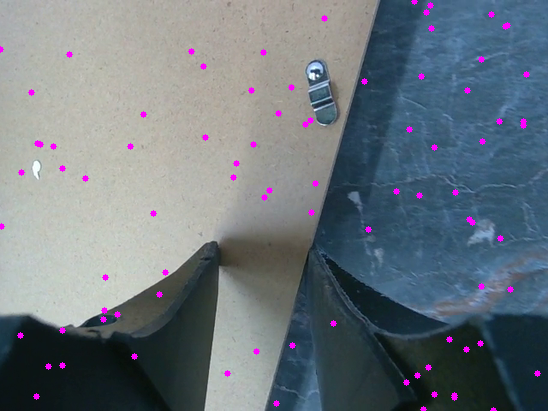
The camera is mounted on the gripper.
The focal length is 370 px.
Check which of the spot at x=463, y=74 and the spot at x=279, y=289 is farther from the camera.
The spot at x=279, y=289.
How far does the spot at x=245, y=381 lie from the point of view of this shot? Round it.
0.17 m.
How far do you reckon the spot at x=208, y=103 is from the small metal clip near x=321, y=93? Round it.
0.05 m.
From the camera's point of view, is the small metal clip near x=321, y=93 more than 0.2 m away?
Nope.
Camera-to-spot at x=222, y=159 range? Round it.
0.16 m.
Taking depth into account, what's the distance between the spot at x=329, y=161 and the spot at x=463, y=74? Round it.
0.06 m.
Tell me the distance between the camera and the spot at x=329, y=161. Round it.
0.15 m.
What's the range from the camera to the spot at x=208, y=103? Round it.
0.16 m.
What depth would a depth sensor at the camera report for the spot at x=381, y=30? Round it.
0.14 m.
